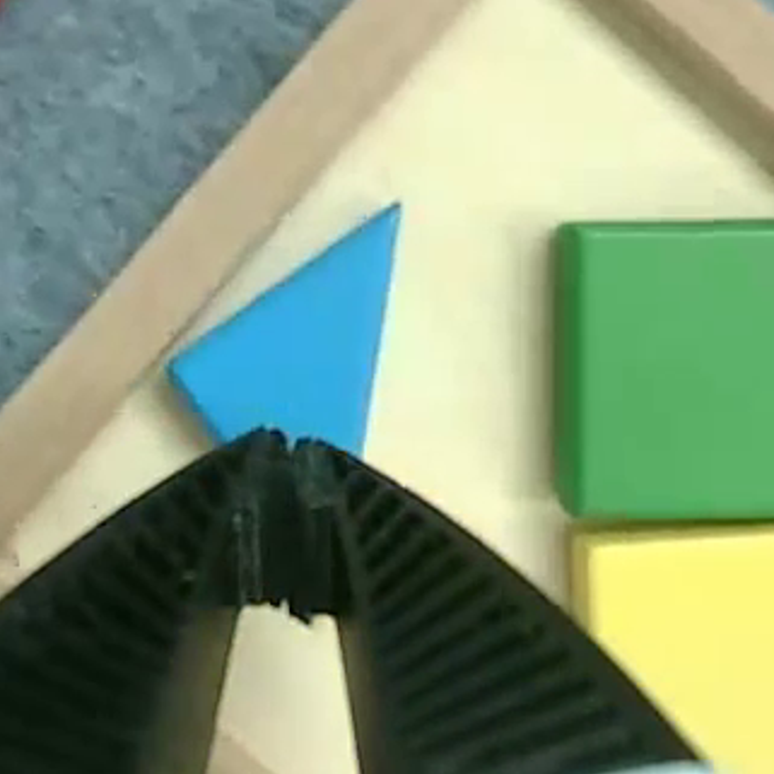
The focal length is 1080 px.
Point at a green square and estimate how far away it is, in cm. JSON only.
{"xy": [705, 336], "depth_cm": 12.9}
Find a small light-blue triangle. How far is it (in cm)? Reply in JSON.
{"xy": [288, 365], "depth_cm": 13.2}
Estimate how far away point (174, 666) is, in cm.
8.9
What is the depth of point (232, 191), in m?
0.129
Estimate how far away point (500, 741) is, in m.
0.082
